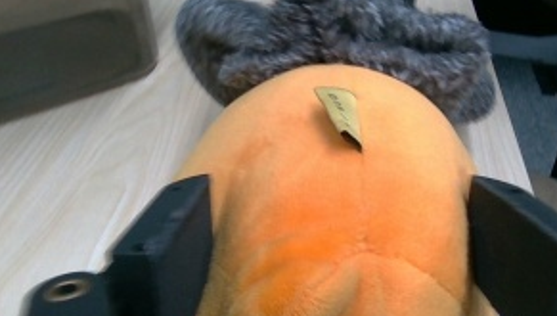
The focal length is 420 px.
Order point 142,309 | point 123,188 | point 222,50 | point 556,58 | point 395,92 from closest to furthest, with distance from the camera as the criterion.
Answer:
point 142,309, point 395,92, point 222,50, point 123,188, point 556,58

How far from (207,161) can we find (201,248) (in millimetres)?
27

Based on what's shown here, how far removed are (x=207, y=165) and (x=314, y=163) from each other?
29mm

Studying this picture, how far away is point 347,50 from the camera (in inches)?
5.48

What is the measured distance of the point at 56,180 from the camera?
0.246 meters

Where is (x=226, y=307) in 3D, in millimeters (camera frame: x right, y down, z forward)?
(-10, 30, 83)

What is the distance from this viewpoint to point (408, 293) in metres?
0.079

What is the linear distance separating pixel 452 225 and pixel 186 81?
0.823 feet

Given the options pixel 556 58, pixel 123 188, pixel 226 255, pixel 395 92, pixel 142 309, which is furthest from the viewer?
pixel 556 58

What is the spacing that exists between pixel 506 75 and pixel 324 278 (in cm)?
152.2

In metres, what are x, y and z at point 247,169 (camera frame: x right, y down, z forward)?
(-0.007, 0.003, 0.097)

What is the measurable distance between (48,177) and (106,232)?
59 mm

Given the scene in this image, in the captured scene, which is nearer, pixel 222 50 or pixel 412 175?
pixel 412 175

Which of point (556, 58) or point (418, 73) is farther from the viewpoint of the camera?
point (556, 58)

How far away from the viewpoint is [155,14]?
0.375 meters

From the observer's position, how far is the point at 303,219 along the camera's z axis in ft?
0.282

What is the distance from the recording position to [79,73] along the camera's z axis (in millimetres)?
285

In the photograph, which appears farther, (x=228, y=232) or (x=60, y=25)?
(x=60, y=25)

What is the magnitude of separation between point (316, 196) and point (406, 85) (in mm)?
65

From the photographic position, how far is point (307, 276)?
0.254 feet

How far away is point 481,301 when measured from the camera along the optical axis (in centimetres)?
9.1

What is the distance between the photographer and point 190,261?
0.265 feet

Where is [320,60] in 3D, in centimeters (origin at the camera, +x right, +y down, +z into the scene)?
(1.5, -3.3, 14.4)
